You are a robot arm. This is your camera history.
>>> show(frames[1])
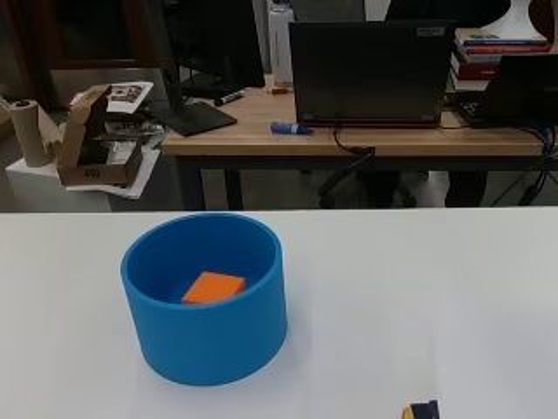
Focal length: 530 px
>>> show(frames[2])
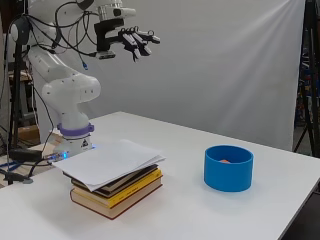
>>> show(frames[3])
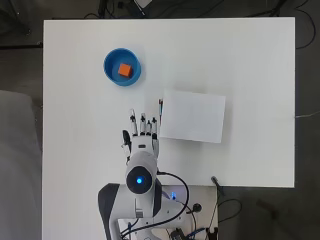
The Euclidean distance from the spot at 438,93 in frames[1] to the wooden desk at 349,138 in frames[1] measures twenty-three centimetres.
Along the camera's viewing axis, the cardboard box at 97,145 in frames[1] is one hundred sixty-eight centimetres out.
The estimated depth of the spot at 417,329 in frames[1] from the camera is fifty-nine centimetres.
